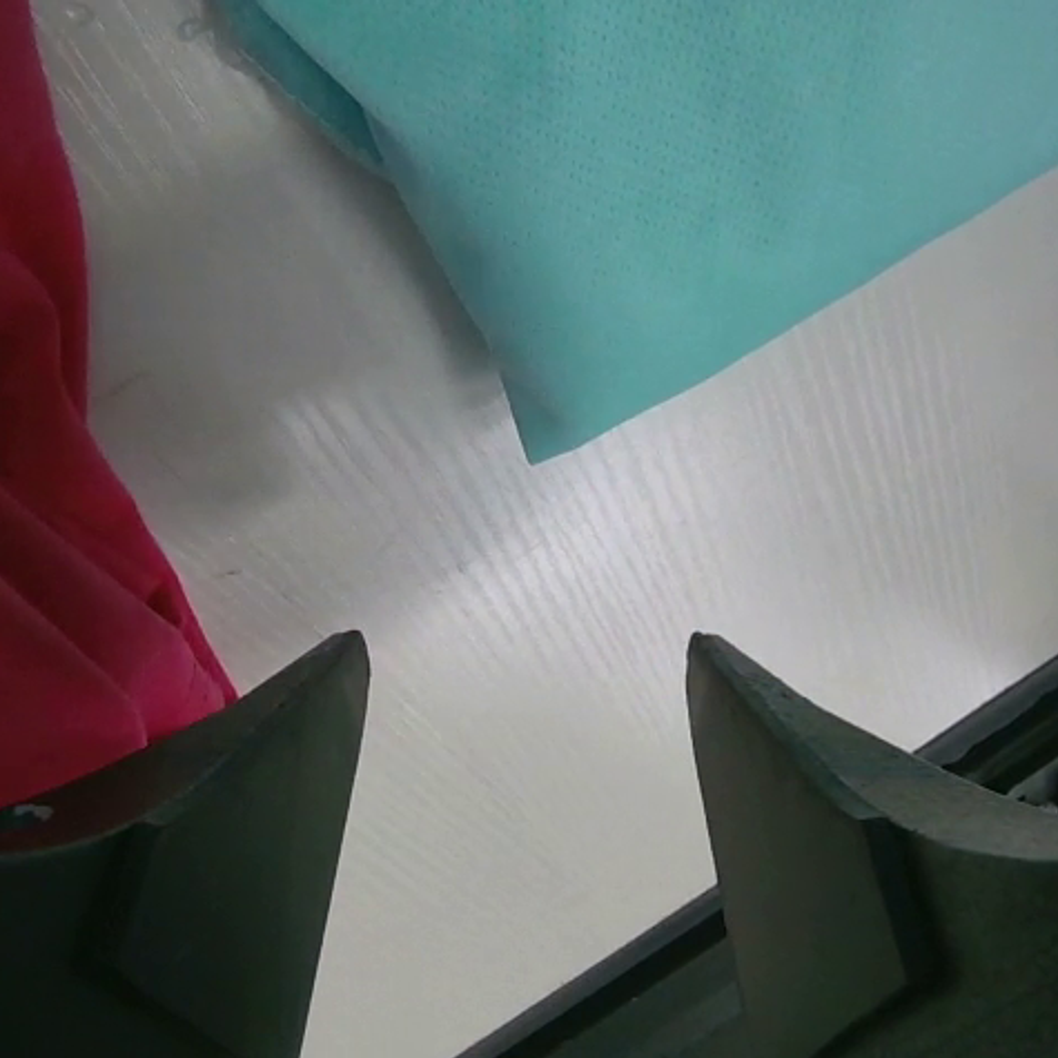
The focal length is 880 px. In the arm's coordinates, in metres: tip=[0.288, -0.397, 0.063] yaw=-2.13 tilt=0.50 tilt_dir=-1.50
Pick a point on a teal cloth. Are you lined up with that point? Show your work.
Teal cloth: at (644, 183)
Going straight down, the gripper lands at: (437, 516)
Gap right in the picture ≈ 0.024 m
Gap up in the picture ≈ 0.071 m
Picture right, in the arm's axes = (cos(yaw), sin(yaw)) = (cos(-2.13), sin(-2.13)) = (-0.531, -0.848)
Picture up, in the arm's axes = (-sin(yaw), cos(yaw)) = (0.848, -0.531)
Move = gap right × picture right + gap up × picture up = 0.024 × (-0.531, -0.848) + 0.071 × (0.848, -0.531) = (0.047, -0.058) m
New position = tip + move = (0.288, -0.397) + (0.047, -0.058) = (0.335, -0.455) m
Length of the move = √(0.047² + (-0.058)²) = 0.075 m
Lined up (within 0.02 m)? 0.075 ≥ 0.02, so no
